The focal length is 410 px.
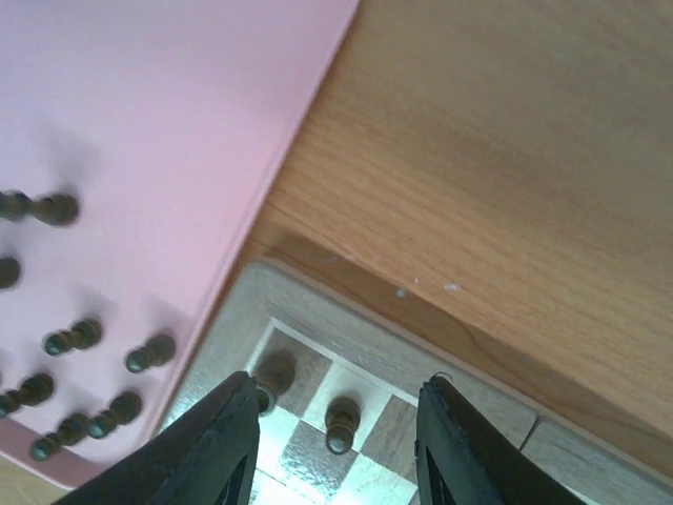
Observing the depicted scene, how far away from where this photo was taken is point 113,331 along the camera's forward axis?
21.2 cm

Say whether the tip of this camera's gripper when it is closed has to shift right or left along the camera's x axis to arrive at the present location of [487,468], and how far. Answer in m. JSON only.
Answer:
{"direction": "right", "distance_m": 0.019}

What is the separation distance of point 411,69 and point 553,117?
2.80 inches

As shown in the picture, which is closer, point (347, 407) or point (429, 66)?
point (347, 407)

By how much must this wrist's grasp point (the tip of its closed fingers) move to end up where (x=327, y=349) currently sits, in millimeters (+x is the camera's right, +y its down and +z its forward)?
(-5, 9, 86)

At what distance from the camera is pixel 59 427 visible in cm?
20.4

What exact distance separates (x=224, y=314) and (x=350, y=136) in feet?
0.34

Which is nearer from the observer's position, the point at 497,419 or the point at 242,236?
the point at 497,419

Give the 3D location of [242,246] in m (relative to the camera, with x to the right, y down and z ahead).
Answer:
(-0.048, -0.003, 0.208)

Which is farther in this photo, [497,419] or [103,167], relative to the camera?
[103,167]

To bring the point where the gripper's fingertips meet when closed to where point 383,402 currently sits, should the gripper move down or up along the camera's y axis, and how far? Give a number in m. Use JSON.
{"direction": "down", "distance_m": 0.032}

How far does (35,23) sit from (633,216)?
31.2 cm

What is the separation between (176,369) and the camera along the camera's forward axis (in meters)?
0.20

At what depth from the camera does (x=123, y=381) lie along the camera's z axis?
21.3cm

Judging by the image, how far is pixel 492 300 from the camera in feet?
0.65

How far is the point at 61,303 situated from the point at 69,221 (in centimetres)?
4.4

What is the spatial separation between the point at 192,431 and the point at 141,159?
18.1 cm

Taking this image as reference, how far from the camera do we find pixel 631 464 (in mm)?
174

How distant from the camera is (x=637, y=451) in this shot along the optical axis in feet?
0.64

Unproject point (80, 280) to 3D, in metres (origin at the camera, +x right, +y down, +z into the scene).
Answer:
(-0.134, 0.015, 0.213)

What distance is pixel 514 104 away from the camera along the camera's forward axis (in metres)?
0.20

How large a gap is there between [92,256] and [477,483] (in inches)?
8.48

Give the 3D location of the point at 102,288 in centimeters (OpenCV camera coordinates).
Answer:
(-12.2, 1.9, 21.2)

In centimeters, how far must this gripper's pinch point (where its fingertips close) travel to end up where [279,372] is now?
8.6

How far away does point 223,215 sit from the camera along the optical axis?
20.5 cm
